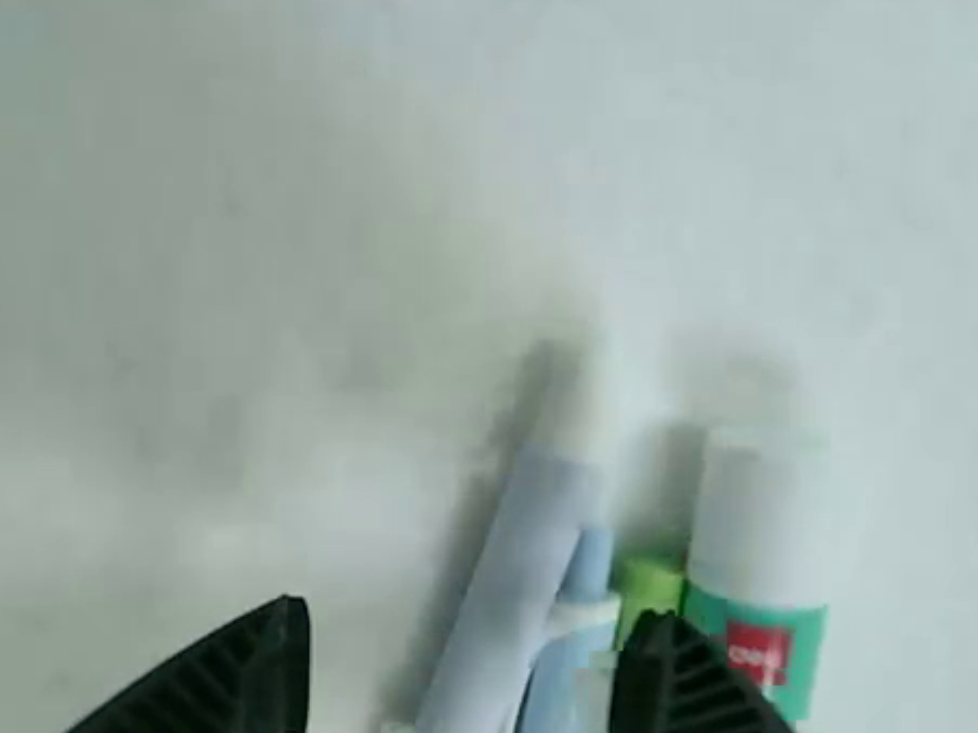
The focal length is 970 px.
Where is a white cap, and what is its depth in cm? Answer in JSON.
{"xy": [762, 526], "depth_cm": 19.0}
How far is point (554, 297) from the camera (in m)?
0.208
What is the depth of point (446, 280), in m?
0.206
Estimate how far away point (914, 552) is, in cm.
22.5
